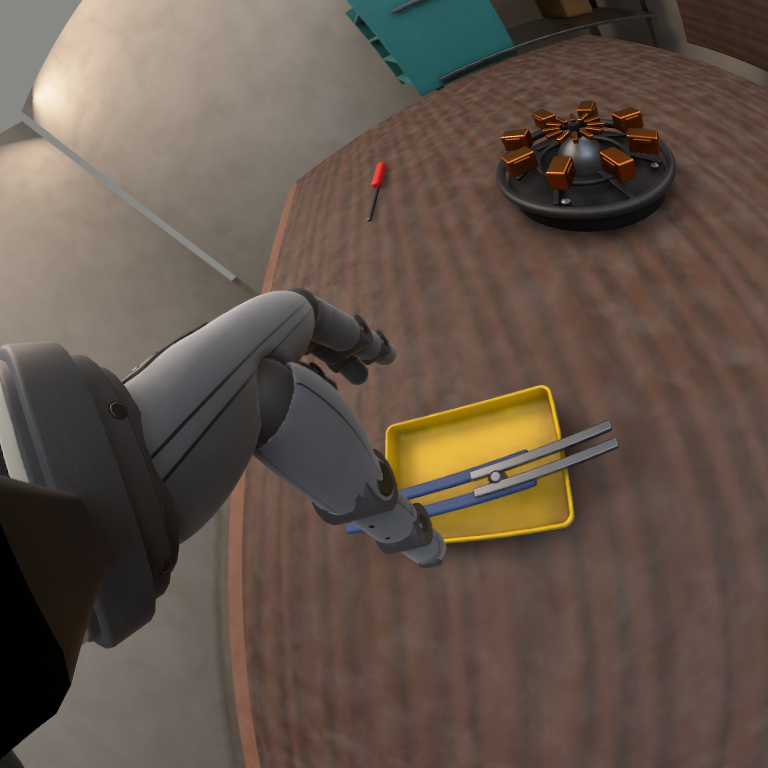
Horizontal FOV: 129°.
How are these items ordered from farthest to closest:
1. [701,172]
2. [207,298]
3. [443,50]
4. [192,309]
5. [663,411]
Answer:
[207,298]
[192,309]
[443,50]
[701,172]
[663,411]

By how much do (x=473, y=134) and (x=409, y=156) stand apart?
182 millimetres

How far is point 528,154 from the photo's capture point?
0.358 meters

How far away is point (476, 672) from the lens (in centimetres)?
22.6

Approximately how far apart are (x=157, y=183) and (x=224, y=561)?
247.0 centimetres

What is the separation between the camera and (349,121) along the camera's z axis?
1.635 metres

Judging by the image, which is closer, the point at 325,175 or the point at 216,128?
the point at 325,175

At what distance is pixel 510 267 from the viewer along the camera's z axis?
0.410 m

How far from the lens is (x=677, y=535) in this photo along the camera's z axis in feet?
0.616

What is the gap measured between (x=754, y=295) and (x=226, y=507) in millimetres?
2184

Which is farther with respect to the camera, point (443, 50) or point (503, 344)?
point (443, 50)

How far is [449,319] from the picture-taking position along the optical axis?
431 mm

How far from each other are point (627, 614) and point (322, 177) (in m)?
1.330

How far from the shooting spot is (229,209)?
2.015m

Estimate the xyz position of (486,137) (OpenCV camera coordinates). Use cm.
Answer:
(22.8, -54.9, 59.6)

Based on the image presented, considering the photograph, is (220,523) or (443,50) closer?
(443,50)

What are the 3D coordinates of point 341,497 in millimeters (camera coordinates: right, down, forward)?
(-13, 34, 98)

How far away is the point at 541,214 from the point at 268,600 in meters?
0.639

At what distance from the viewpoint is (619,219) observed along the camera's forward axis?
32.3 centimetres

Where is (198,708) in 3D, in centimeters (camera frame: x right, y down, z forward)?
(-95.1, 166.4, 98.0)

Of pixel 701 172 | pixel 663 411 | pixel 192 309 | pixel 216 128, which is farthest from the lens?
pixel 192 309

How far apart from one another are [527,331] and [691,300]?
200 millimetres

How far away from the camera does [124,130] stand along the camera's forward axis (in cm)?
130.2
